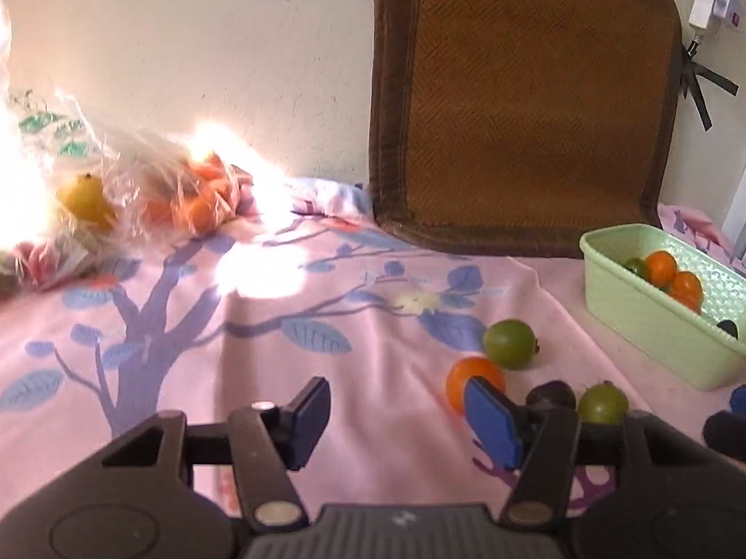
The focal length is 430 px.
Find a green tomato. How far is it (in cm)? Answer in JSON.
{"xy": [510, 343], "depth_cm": 23.3}
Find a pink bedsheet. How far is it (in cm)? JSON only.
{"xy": [222, 363], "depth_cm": 19.2}
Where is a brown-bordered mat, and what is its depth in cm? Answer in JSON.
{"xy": [526, 95], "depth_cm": 39.6}
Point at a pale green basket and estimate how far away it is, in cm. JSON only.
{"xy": [674, 346], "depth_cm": 25.1}
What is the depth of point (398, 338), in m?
0.25
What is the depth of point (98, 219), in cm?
25.1
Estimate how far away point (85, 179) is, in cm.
25.0
